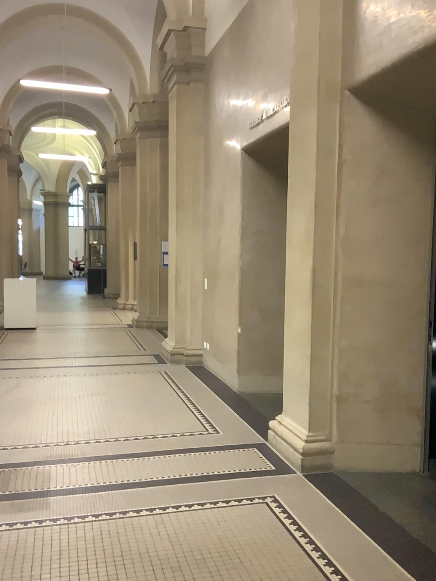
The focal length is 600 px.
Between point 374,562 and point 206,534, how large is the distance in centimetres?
92

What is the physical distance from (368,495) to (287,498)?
0.54 meters

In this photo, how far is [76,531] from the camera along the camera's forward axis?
11.0ft

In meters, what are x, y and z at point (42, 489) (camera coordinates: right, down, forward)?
(-1.14, 1.29, 3.92)

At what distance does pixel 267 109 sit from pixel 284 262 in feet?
4.01

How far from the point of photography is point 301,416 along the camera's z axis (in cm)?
460

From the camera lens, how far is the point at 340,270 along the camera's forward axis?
4.34 m

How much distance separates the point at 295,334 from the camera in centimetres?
465

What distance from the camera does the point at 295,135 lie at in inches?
179

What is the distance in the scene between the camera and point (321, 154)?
14.2 ft

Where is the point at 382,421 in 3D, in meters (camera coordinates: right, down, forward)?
(1.21, 0.96, 4.36)

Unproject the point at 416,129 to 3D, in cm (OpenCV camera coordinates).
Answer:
(140, -114, 421)

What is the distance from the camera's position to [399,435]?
14.3 ft

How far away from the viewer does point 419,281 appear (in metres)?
4.29

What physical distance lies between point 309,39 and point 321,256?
62.9 inches

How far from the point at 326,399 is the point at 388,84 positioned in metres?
2.21

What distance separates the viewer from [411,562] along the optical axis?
9.93ft
